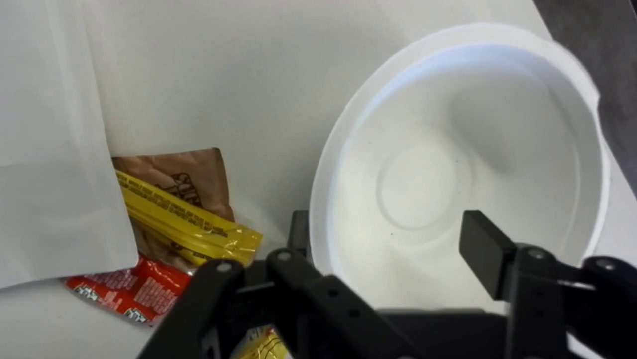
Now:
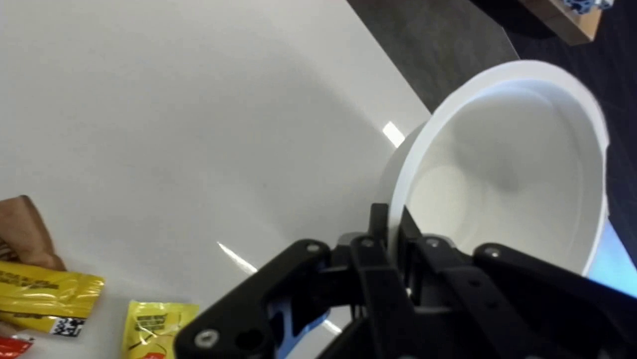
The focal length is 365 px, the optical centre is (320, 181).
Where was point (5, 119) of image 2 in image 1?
[205, 76]
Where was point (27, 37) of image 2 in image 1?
out of view
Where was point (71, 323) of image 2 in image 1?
hidden
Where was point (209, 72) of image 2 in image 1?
[381, 49]
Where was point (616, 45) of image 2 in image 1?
out of view
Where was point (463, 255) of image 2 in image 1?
on the gripper
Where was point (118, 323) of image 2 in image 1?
hidden
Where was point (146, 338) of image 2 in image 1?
hidden
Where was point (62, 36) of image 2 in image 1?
out of view
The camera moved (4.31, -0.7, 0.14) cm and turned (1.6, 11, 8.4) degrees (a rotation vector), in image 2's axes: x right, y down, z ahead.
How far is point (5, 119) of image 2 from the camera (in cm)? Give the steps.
In image 1: (205, 76)
Lens distortion: small
With the camera's turn undone = (205, 76) rotated by (-1.6, -11, -8.4) degrees = (108, 103)
Disparity in x = 108 − 5 = 103 px
Pixels from centre = 108 − 320 = -212 px
Depth = (focal length × move right − pixels from centre × move ahead) ÷ disparity = (365 × 4.31 − (-212) × 0.14) ÷ 103 = (1573.15 − (-29.68)) ÷ 103 = 1602.83 ÷ 103 = 15.6 cm
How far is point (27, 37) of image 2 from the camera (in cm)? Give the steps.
In image 1: out of view, so can't triangulate
Depth ≈ 15.7 cm
